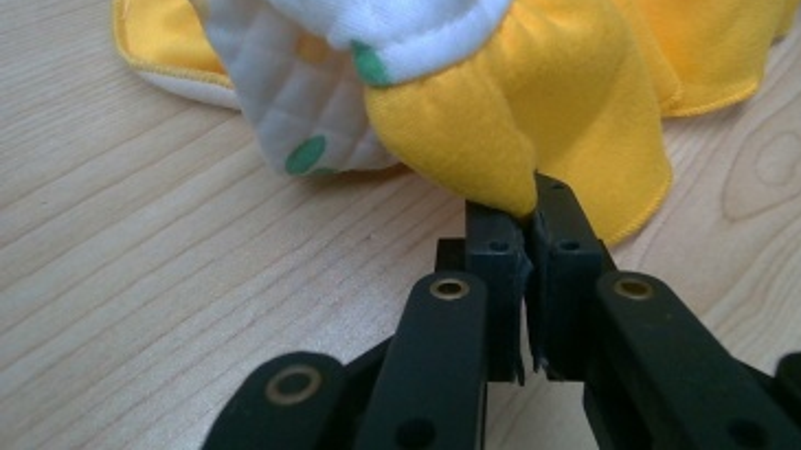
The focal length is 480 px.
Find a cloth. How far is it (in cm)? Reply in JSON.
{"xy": [483, 51], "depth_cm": 7.4}
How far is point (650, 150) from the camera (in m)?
0.108
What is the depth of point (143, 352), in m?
0.109
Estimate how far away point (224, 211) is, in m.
0.125
